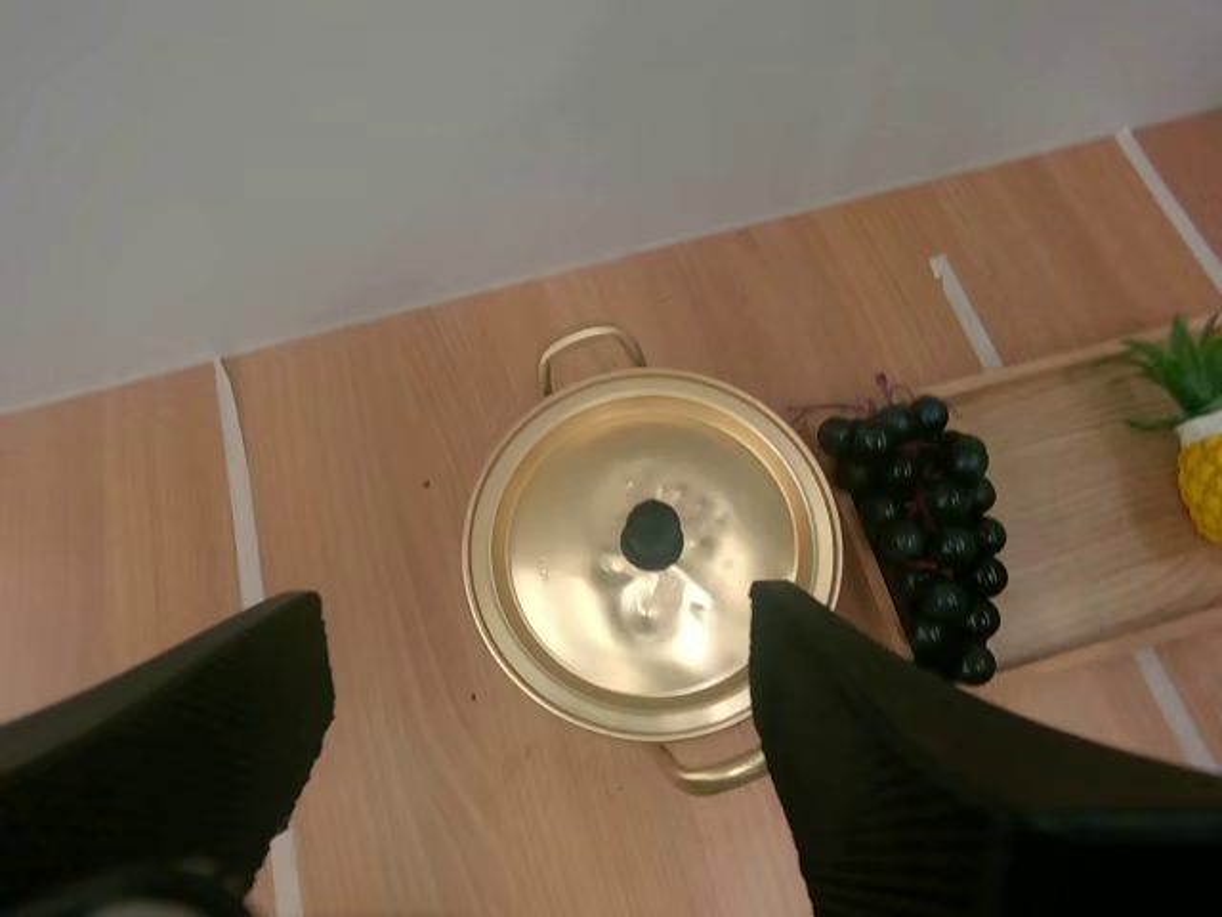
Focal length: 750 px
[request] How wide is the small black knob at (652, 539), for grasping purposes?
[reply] about 0.026 m
